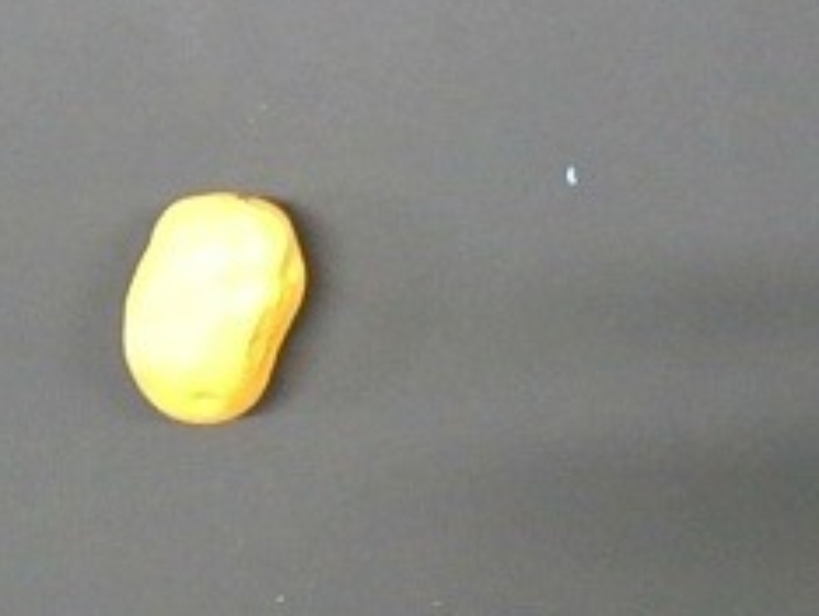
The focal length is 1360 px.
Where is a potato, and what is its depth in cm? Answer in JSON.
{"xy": [215, 292], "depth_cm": 51.7}
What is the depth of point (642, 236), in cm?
54.4
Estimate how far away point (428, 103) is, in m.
0.539
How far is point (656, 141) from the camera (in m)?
0.536
